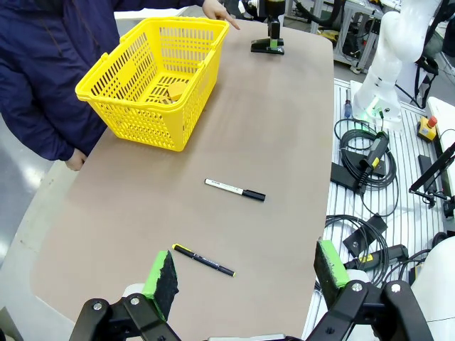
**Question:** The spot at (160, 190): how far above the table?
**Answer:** approximately 0.0 centimetres

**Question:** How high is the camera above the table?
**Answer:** approximately 50.1 centimetres

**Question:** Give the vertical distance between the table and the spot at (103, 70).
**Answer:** approximately 17.4 centimetres

